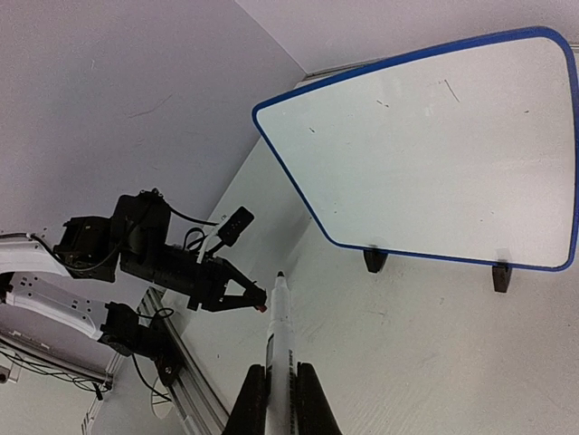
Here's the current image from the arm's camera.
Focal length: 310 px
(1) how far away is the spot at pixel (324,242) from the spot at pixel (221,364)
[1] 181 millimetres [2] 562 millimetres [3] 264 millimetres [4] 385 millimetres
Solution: 3
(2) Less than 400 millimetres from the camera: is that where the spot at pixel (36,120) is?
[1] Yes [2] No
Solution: 2
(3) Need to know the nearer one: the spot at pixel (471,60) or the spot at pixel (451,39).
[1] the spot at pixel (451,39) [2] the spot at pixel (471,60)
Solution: 2
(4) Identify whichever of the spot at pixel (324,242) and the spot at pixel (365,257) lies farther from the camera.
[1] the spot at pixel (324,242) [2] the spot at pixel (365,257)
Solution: 1
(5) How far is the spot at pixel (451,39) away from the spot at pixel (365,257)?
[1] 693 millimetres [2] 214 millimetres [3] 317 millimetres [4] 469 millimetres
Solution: 4
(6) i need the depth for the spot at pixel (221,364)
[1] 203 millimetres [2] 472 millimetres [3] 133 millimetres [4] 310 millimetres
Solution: 2
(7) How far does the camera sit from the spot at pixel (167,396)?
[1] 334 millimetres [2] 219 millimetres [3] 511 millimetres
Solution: 3
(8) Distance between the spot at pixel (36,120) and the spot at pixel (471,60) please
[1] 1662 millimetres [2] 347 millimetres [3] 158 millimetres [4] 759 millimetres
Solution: 4
